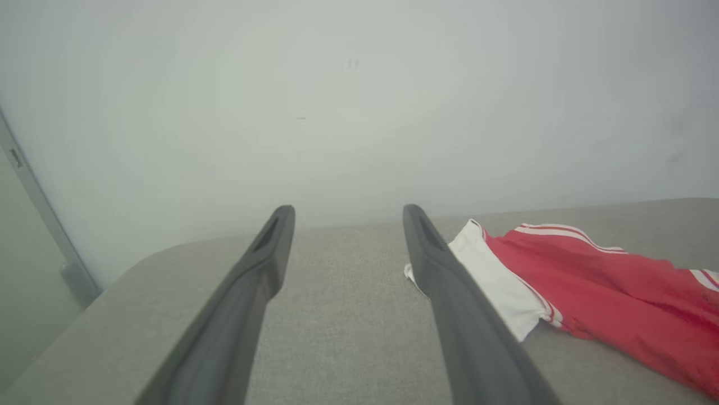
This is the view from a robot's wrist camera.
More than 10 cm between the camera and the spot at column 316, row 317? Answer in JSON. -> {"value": true}
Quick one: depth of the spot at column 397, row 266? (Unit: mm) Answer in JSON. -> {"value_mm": 346}
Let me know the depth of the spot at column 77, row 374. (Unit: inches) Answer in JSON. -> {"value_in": 9.7}
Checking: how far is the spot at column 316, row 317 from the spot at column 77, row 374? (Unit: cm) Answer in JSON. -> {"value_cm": 23.6}
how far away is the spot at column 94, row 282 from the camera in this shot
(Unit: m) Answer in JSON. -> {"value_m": 0.685}
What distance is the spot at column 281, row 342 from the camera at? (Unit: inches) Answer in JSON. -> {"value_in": 10.2}
